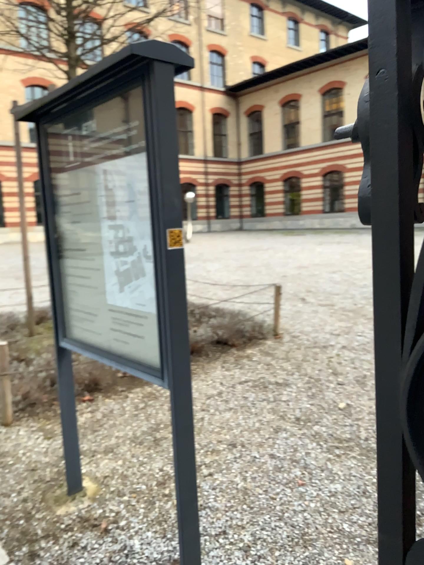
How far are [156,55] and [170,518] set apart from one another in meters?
2.02

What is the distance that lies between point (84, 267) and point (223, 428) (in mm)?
1617

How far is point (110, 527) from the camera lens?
224cm

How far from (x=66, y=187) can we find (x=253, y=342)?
3.16 m

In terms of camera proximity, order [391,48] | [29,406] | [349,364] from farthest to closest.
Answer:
[349,364], [29,406], [391,48]

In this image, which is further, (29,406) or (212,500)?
(29,406)

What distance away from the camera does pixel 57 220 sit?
235 centimetres

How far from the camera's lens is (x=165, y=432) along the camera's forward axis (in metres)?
3.11

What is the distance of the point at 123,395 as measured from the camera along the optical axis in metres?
3.76

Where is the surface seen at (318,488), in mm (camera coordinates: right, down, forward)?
(557, 1101, 2467)

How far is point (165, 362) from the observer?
170 centimetres

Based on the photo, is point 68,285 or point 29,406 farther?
point 29,406

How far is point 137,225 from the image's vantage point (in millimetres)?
1779

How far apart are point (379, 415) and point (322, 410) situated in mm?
3095

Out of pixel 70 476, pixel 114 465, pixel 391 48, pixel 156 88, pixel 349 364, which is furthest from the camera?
pixel 349 364

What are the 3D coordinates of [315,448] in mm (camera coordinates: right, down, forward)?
(631, 1035, 2854)

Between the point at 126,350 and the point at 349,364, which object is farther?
the point at 349,364

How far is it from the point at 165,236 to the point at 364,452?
198 centimetres

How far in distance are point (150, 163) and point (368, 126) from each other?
123 cm

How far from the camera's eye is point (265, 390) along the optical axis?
3.75m

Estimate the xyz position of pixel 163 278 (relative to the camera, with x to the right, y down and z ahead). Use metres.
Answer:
(-0.16, 0.01, 1.64)

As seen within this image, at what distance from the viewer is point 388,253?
0.38 meters

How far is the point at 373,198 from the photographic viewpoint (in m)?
0.39
